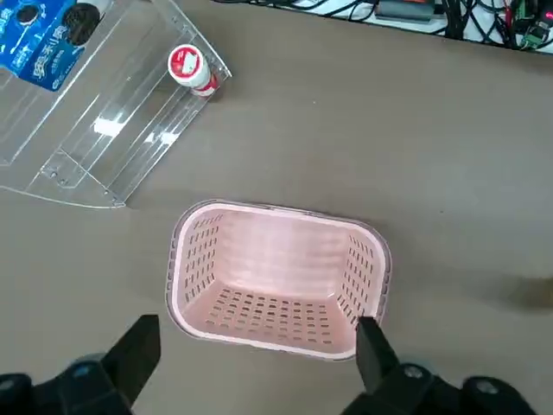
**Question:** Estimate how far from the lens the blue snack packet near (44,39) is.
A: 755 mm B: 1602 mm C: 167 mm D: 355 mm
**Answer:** D

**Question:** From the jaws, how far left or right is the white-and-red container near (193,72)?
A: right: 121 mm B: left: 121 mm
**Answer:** B

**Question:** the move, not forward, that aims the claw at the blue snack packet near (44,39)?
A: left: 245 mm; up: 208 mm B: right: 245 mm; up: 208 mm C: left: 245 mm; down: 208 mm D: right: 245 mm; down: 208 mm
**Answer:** A

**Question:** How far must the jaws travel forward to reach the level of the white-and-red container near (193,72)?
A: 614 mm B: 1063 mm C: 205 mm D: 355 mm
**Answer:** D

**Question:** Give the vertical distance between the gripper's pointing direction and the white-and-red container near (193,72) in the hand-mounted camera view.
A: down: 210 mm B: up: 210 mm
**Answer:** B

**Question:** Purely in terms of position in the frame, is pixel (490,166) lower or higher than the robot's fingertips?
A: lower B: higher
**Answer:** B

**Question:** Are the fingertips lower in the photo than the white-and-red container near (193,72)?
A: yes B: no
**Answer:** A

